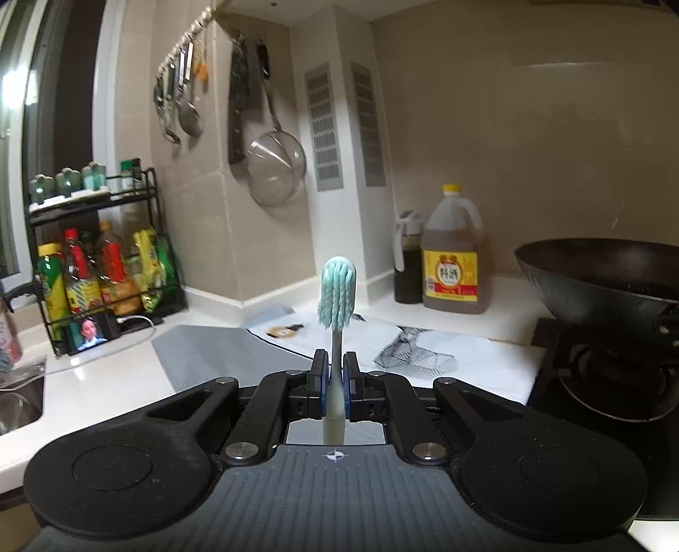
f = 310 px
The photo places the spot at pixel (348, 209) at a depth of sixty-six centimetres.
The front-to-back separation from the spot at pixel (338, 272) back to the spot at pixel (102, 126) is sixty centimetres.
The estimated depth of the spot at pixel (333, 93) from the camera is sixty centimetres.
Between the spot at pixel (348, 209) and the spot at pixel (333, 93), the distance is twenty-six centimetres.
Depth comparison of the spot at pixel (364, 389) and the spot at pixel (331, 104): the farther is the spot at pixel (331, 104).
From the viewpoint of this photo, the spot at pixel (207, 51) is fifty-one centimetres away.
